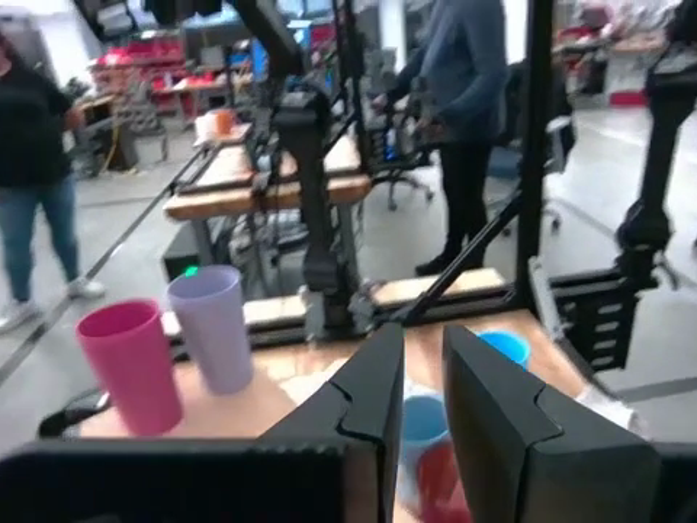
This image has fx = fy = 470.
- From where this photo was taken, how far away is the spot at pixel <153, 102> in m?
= 6.21
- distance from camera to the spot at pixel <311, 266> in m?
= 0.82
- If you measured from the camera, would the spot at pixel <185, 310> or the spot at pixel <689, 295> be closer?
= spot at pixel <185, 310>
